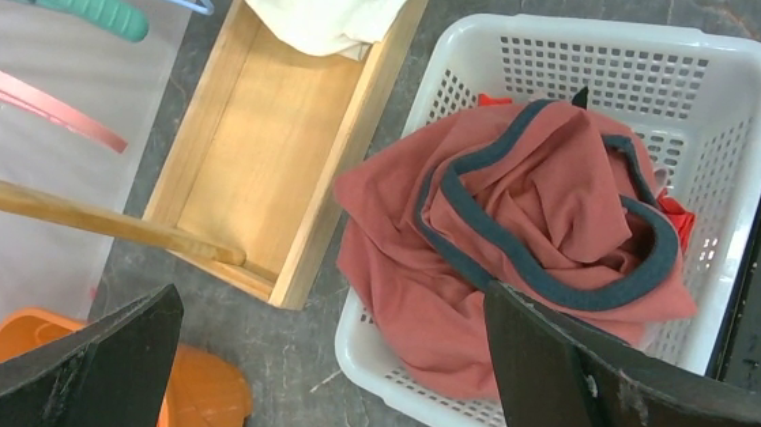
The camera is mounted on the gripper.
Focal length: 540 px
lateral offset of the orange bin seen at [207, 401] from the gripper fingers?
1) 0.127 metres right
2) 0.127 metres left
2)
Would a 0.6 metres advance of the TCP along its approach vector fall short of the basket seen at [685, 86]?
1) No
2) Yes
1)
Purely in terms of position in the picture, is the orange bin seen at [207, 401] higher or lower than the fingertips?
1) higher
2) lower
2)
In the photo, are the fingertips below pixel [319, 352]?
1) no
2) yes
1)
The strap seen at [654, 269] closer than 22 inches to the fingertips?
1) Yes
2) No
1)
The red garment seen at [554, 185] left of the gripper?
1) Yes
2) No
2)
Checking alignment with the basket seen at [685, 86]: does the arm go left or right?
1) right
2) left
1)
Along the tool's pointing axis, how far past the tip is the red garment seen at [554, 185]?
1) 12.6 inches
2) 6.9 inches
2)
